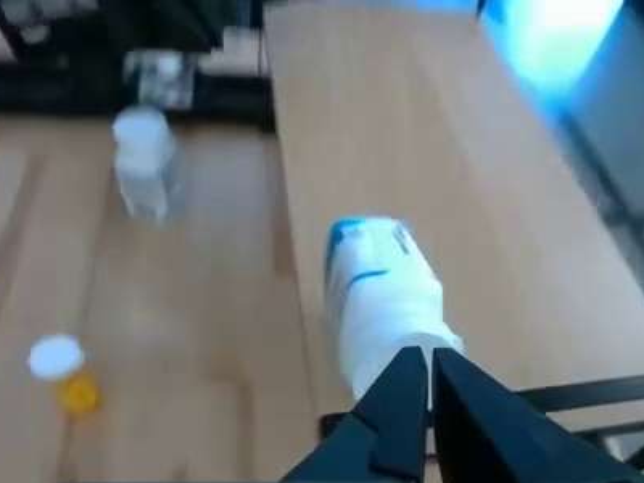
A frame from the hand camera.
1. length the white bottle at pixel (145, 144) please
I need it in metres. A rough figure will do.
From one end to the other, the white bottle at pixel (145, 144) is roughly 0.09 m.
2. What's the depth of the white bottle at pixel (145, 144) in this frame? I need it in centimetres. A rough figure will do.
Relative to the camera, the white bottle at pixel (145, 144) sits at a depth of 40 cm.
